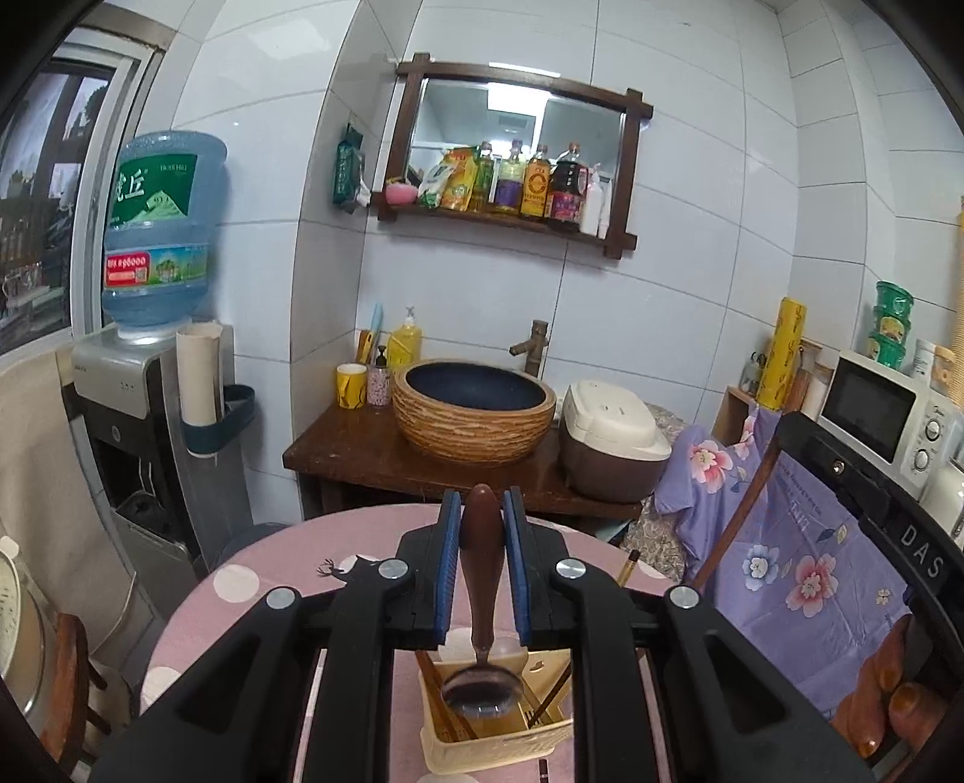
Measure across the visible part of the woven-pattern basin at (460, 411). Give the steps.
Real size ~ 34.1 cm
Edge pixels: (393, 401), (549, 425)
Size in the image = sqrt((549 - 393)**2 + (425 - 401)**2) = 158 px
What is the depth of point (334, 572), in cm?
45.2
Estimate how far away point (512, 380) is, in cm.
98.2
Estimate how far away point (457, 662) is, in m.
0.225
